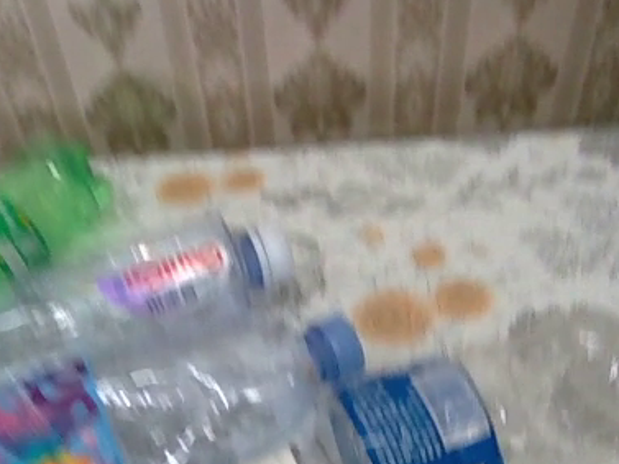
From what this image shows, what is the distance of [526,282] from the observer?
0.36 m

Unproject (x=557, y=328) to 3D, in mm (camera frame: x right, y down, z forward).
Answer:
(128, 50, 332)

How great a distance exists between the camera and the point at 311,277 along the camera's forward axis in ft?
1.21

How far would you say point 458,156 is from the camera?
0.46 m

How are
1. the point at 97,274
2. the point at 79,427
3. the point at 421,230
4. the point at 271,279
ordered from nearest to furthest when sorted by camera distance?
the point at 79,427, the point at 97,274, the point at 271,279, the point at 421,230

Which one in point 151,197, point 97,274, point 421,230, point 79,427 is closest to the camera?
point 79,427

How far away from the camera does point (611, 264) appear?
0.37m

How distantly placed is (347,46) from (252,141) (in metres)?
0.10

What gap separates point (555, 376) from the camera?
309 mm

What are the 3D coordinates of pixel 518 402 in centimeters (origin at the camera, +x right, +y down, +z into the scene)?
(9.7, 8.0, 29.7)

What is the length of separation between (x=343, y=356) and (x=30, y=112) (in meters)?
0.33

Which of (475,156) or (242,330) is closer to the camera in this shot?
(242,330)

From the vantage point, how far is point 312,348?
28.1cm

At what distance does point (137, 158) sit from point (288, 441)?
32.6 centimetres

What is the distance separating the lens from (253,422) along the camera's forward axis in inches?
10.20

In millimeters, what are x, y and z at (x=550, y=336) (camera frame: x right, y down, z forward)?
(123, 54, 328)

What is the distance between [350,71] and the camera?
0.47 metres

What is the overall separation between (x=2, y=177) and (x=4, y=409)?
0.17m

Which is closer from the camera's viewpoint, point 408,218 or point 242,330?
point 242,330

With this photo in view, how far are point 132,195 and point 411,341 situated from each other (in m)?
0.22

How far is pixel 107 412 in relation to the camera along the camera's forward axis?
24.6 centimetres

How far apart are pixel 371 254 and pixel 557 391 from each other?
5.11 inches

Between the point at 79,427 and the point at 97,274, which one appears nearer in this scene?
the point at 79,427
